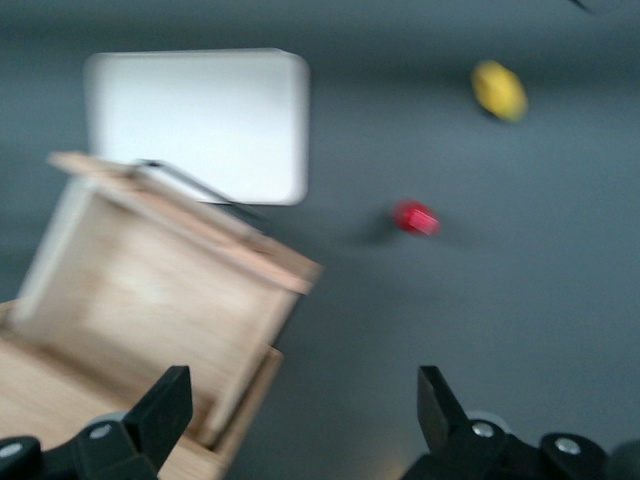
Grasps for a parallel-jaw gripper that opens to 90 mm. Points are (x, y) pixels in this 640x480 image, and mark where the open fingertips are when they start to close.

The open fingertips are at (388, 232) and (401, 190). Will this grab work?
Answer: No

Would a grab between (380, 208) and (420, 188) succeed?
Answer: No

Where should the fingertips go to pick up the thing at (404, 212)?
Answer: [[406, 238], [420, 197]]

